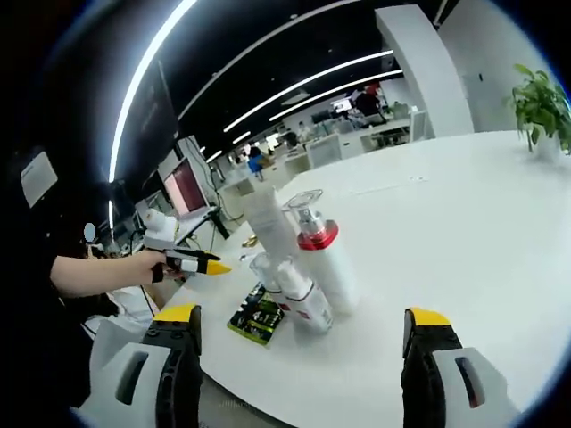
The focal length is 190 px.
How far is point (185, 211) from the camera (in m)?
0.796
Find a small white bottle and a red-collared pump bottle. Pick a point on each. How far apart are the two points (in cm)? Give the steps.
Small white bottle: pixel (304, 294), depth: about 18.5 cm
Red-collared pump bottle: pixel (324, 256), depth: about 18.2 cm
Offset in the image plane: about 4.6 cm
Depth offset = 18.5 - 18.2 = 0.3 cm
Distance = sqrt(offset in the image plane^2 + depth offset^2) = sqrt(4.6^2 + 0.3^2) = 4.6 cm
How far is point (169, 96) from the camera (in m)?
0.414
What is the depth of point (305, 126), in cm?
489.9
